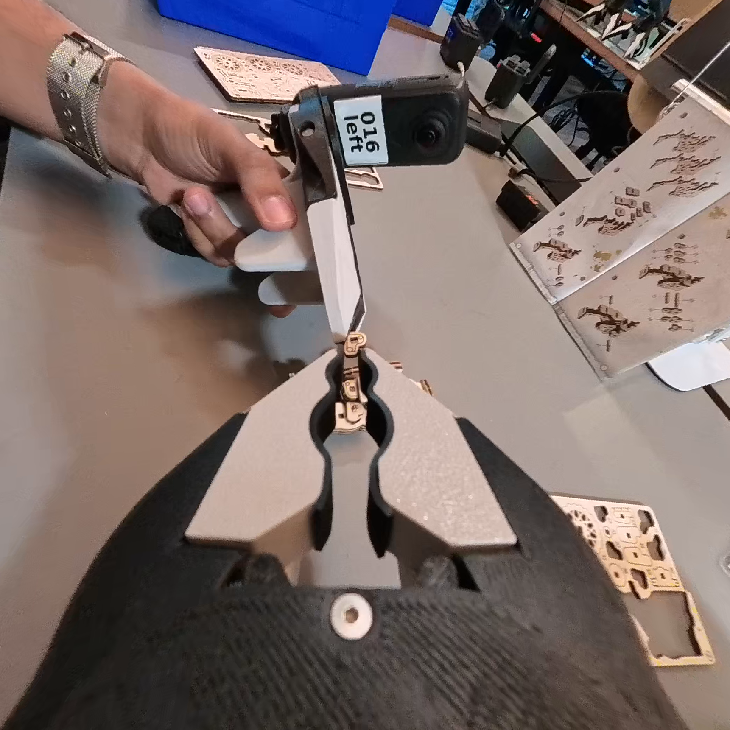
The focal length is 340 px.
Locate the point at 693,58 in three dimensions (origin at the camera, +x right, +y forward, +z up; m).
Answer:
(0.283, 0.321, 0.264)

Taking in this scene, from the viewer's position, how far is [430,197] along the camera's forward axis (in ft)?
1.303

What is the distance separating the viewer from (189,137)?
18.4cm

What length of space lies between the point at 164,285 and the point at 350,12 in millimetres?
458

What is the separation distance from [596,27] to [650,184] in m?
2.101

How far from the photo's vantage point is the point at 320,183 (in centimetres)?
16.1

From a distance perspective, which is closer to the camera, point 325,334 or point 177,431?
point 177,431

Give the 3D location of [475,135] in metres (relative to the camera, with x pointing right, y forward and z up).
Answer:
(0.151, 0.500, 0.317)

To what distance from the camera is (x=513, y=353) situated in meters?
0.303

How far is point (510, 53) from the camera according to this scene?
2.022 meters

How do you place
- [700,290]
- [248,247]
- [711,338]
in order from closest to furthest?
[248,247] < [700,290] < [711,338]

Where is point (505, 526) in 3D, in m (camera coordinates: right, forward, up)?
(0.027, 0.066, -0.032)

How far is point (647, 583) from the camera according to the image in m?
0.221

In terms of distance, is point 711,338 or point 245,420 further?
point 711,338

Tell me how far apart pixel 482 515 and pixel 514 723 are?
0.032 m

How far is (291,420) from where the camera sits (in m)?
0.091

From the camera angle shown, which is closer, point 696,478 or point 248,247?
point 248,247

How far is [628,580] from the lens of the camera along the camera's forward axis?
0.218 metres

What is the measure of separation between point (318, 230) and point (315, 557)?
158 millimetres

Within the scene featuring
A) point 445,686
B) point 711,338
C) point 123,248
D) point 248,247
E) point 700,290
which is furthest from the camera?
point 711,338

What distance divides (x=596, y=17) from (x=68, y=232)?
237.0 cm

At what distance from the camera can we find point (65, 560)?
0.440ft

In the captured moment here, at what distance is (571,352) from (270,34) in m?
0.526
